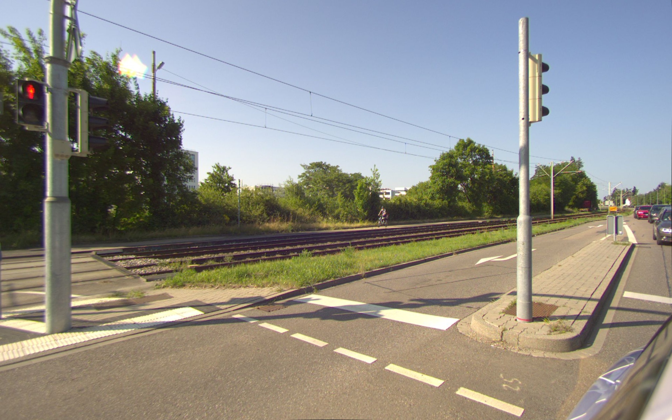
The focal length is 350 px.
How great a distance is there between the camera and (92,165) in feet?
60.5

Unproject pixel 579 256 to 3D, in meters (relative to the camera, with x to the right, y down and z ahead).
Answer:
(6.71, 1.32, 9.40)

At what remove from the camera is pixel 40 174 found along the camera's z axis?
60.2 ft

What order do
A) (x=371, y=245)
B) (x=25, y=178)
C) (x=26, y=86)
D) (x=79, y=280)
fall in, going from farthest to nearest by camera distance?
(x=25, y=178) > (x=371, y=245) > (x=79, y=280) > (x=26, y=86)

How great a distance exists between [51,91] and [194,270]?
6328 millimetres

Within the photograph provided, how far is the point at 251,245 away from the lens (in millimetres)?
16943

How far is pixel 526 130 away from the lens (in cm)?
419

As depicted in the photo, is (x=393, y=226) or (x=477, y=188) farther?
(x=477, y=188)

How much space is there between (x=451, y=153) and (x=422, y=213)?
11020 mm

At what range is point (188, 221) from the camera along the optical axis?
2377 centimetres

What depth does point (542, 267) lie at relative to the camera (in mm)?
8315

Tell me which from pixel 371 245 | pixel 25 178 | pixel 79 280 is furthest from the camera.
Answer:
pixel 25 178

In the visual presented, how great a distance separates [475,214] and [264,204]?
119 feet

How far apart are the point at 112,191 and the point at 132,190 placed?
997 mm

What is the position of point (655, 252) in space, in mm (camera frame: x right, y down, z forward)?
(10266, 1422, 10997)

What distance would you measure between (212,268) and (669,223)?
55.7 ft

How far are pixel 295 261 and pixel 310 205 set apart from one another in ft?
78.4

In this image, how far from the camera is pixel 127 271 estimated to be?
942 cm

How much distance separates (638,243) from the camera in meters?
13.6

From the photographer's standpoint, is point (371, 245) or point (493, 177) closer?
point (371, 245)

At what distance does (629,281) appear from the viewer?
6.87 m

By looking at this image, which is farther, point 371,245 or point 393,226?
point 393,226

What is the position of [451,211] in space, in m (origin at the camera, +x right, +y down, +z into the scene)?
(16.34, 0.67, 47.31)
